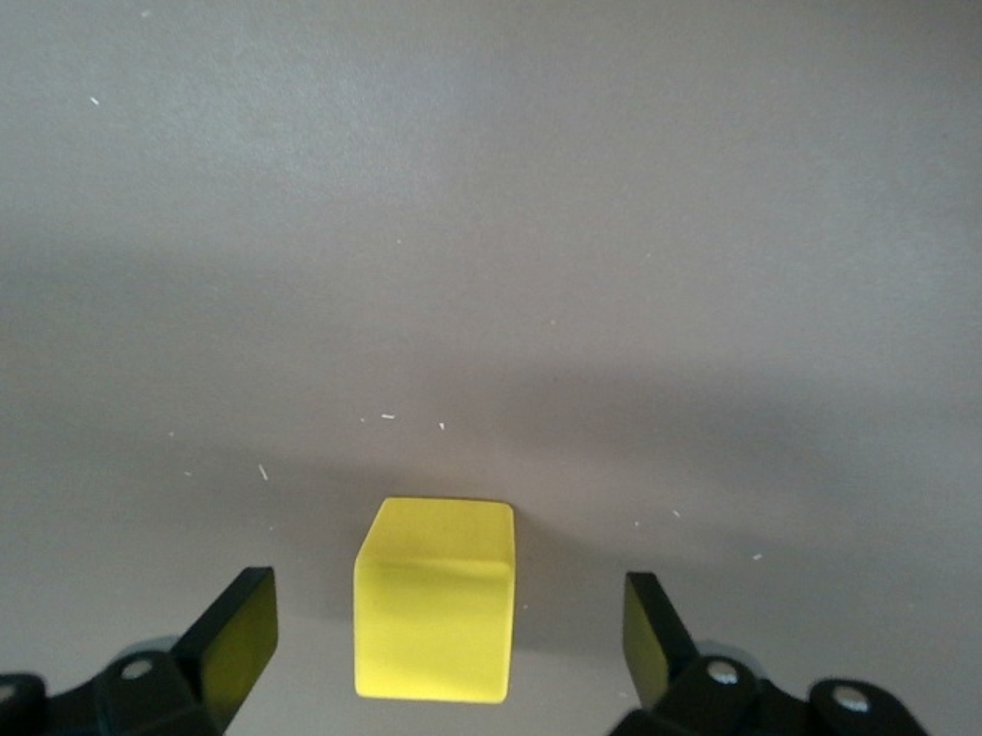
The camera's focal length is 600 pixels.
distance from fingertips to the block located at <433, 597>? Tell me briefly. I estimate 0.3 inches.
